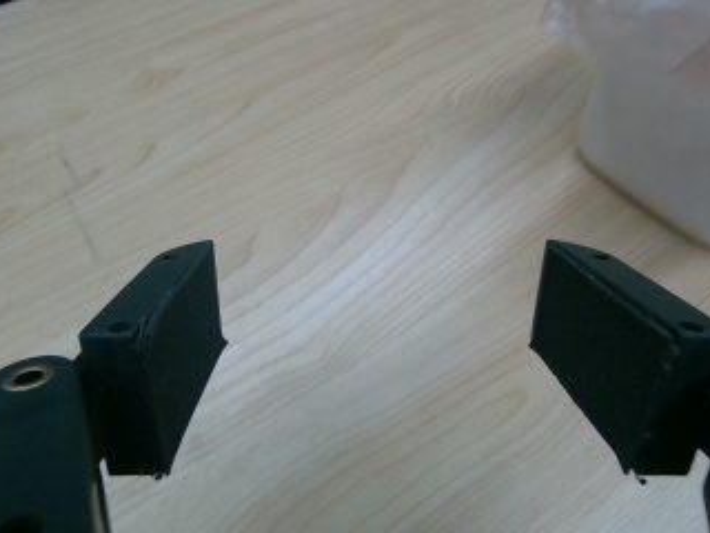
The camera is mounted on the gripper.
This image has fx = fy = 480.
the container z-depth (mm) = 196
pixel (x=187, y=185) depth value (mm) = 258
